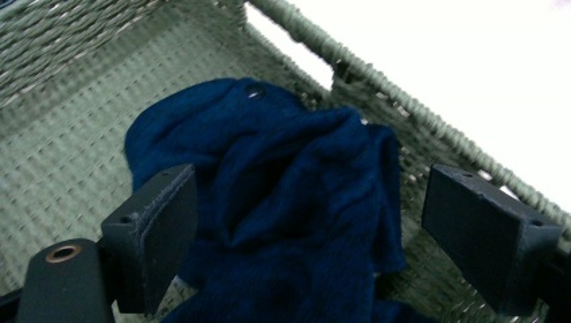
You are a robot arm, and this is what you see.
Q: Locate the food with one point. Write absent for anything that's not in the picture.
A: absent
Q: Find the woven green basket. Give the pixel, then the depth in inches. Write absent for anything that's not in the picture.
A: (59, 141), 10in
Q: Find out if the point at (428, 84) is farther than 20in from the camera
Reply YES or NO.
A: NO
